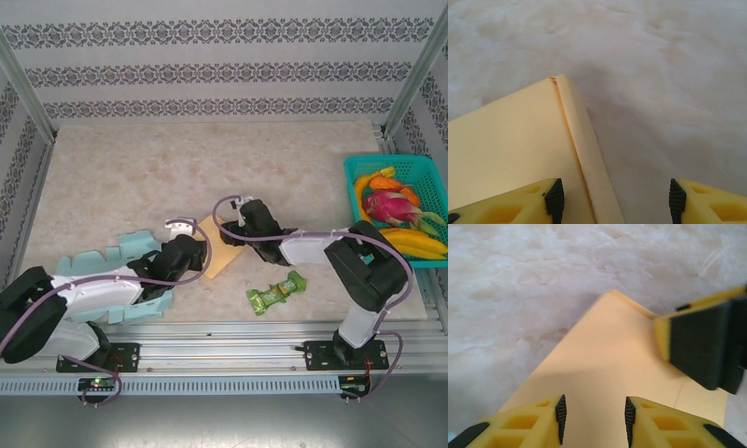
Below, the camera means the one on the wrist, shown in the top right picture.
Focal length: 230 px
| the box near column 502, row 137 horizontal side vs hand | left |
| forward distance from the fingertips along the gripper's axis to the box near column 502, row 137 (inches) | 1.0 |
